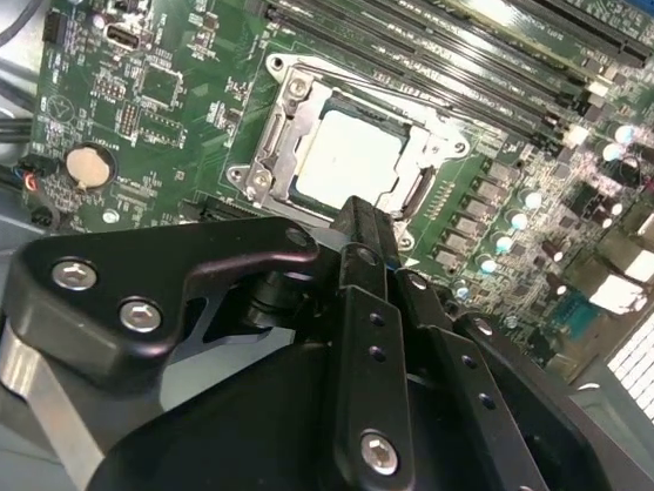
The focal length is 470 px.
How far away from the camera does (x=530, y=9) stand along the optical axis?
19.8 centimetres

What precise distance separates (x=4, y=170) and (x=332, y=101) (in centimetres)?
18.0

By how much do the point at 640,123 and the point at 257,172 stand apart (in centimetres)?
18.8

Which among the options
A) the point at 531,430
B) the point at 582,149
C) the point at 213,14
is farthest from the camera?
the point at 582,149

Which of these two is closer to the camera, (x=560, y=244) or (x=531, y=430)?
(x=531, y=430)

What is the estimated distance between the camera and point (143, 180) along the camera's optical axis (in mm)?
234

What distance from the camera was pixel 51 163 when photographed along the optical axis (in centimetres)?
22.6

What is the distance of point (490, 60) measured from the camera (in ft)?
0.681

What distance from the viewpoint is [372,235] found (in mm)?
143

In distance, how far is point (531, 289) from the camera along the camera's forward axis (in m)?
0.266

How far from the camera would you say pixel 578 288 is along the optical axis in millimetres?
246

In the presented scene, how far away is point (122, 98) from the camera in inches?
8.50

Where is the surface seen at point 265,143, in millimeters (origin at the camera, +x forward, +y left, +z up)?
(220, 29, 48)

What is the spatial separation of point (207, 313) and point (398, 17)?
6.38 inches

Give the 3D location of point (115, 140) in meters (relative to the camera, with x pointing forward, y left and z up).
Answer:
(0.225, 0.102, 0.051)

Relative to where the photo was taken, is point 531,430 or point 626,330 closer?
point 531,430

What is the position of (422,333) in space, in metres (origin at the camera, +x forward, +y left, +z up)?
(0.103, -0.021, -0.019)

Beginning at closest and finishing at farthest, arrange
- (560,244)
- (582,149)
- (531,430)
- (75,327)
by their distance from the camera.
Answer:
1. (75,327)
2. (531,430)
3. (582,149)
4. (560,244)

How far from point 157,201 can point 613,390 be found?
0.252 m

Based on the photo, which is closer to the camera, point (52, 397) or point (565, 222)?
point (52, 397)

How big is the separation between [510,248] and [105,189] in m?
0.216

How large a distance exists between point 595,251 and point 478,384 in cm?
20.3

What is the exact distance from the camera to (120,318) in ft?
0.222
